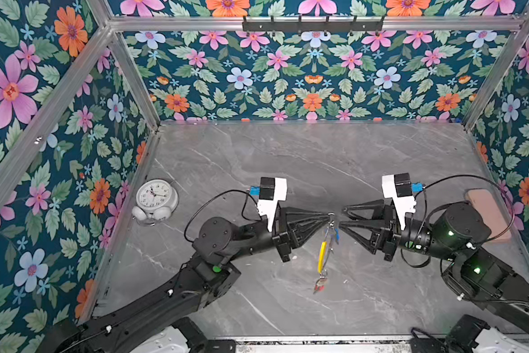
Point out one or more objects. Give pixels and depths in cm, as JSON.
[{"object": "white alarm clock", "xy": [155, 199], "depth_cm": 97.7}, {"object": "black hook rail", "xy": [360, 25], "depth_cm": 93.7}]
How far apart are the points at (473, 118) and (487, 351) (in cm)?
84.5
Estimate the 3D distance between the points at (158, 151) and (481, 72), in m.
1.149
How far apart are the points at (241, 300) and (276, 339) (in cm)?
12.8
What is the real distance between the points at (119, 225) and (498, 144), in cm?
125.8
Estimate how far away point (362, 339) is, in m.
0.785
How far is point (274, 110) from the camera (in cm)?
122.7
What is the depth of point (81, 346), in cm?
44.6
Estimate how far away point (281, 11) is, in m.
0.940
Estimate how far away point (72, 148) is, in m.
0.838
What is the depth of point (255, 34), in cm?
99.9
